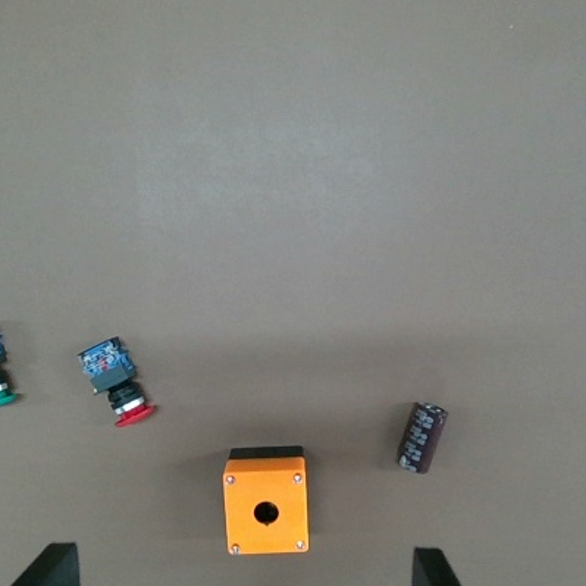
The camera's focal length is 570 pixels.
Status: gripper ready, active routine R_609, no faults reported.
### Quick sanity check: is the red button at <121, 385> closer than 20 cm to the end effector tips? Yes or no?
No.

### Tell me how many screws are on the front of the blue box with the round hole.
The box is orange, not blue; it has four screws.

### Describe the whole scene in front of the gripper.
A few electrical parts lie spread out on a plain grey surface, including push-button switches, a box with a hole in its face and a dark cylinder. Two dark gripper fingers show at the bottom corners. The upper part of the surface is empty.

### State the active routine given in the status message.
R_609

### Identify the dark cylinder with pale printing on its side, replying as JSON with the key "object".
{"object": "capacitor"}

